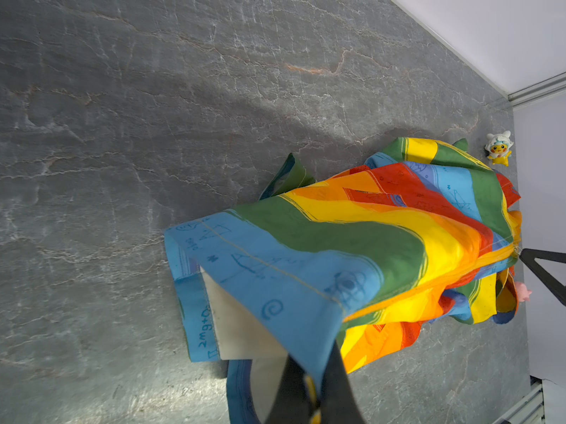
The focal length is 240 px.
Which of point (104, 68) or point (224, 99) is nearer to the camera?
point (104, 68)

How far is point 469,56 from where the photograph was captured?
48.8cm

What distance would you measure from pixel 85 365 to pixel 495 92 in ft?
2.846

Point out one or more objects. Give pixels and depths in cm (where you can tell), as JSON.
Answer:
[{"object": "jacket", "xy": [332, 249]}, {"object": "tiny white-yellow toy", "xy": [499, 148], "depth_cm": 46.6}]

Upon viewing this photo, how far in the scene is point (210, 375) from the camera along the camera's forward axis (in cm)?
22.5

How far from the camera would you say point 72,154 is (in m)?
0.197

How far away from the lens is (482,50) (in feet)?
1.572

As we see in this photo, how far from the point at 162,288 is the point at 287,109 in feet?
0.702

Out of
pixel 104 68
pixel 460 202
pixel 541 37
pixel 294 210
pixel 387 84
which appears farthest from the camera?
pixel 541 37

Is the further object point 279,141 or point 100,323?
point 279,141

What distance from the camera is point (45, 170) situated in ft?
0.625

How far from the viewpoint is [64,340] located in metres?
0.188

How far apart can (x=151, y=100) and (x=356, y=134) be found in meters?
0.242

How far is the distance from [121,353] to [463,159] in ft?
1.444

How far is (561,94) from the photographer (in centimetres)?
53.9

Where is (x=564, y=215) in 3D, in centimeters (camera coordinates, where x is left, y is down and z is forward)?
(-70.1, 0.9, 51.8)

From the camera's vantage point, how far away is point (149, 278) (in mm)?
212

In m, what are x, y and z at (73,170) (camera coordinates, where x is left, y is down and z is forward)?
(0.155, -0.029, 0.197)
